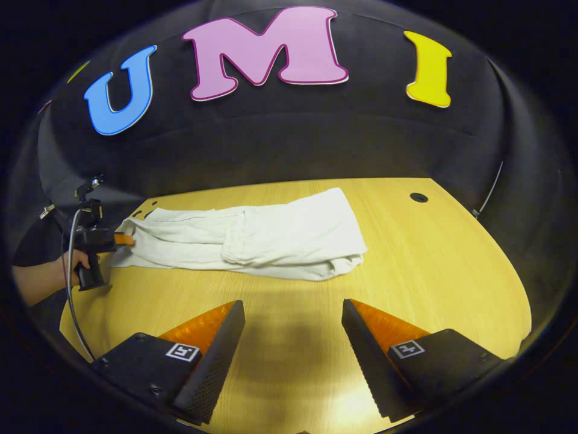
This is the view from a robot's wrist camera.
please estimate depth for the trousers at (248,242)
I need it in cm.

The trousers at (248,242) sits about 35.4 cm away.

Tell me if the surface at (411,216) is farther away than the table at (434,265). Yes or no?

yes

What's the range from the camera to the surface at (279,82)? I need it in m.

It's about 0.326 m away.

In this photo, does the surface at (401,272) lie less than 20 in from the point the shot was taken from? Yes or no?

yes

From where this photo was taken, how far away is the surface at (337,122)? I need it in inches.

The camera is 16.3 in from the surface at (337,122).

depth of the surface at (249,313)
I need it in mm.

Roughly 260 mm.

